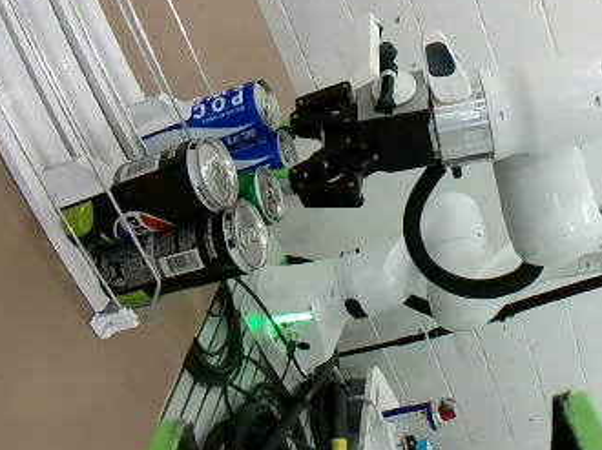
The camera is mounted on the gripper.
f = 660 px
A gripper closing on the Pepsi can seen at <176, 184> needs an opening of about 0.054m.
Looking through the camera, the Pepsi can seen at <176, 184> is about 0.436m away.
